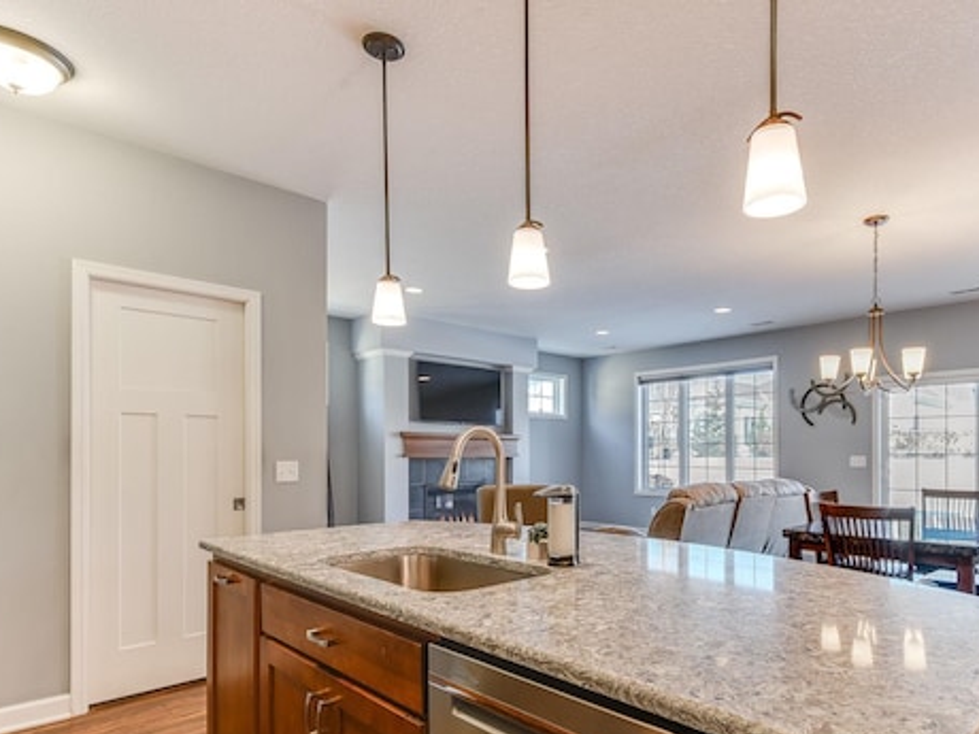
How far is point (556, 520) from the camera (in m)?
1.720
